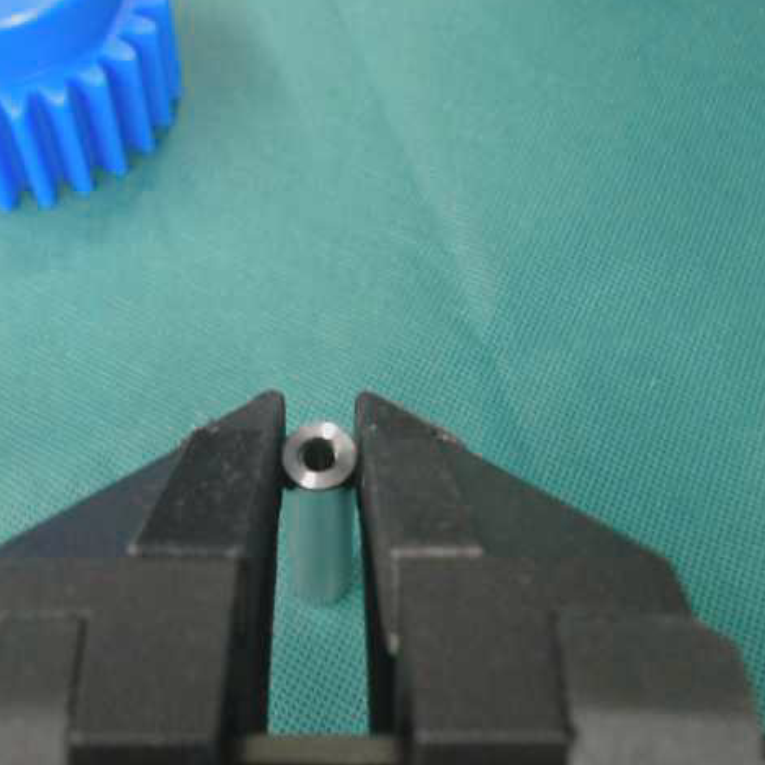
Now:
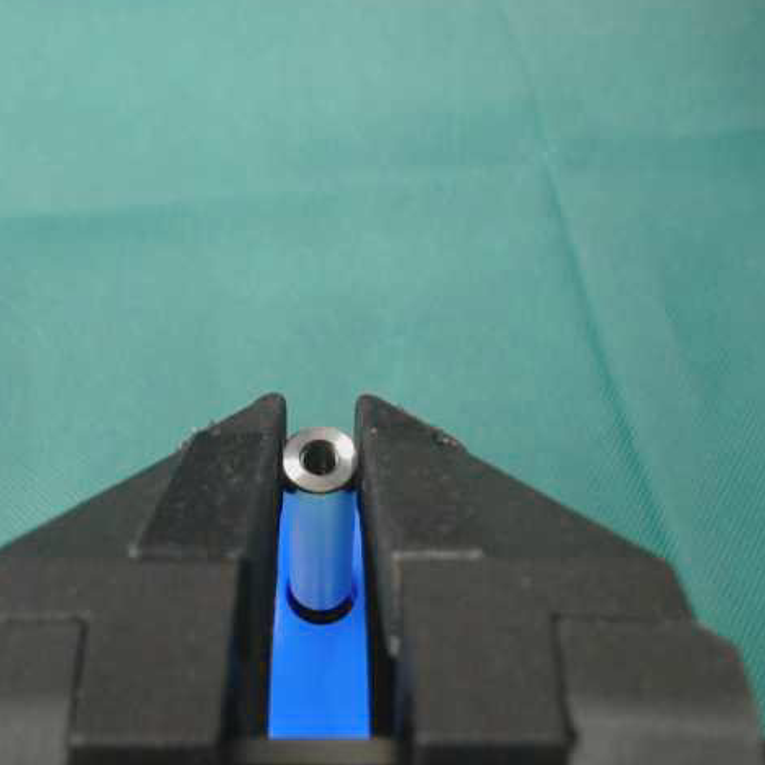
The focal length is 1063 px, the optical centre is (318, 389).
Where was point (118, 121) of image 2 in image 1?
out of view
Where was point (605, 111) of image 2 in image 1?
out of view
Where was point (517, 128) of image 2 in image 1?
out of view
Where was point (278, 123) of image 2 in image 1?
out of view
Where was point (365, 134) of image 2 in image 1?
out of view
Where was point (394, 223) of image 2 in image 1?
out of view
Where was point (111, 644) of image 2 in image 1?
on the gripper
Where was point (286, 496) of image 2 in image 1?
moved
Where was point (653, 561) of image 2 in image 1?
on the gripper
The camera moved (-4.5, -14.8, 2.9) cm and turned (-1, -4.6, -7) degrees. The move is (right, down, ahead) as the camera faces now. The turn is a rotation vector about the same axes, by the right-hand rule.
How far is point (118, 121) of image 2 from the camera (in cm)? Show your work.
In image 1: out of view, so can't triangulate
Depth by eye ~ 32.9 cm
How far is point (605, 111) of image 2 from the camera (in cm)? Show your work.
In image 1: out of view, so can't triangulate
Depth by eye ~ 33.0 cm
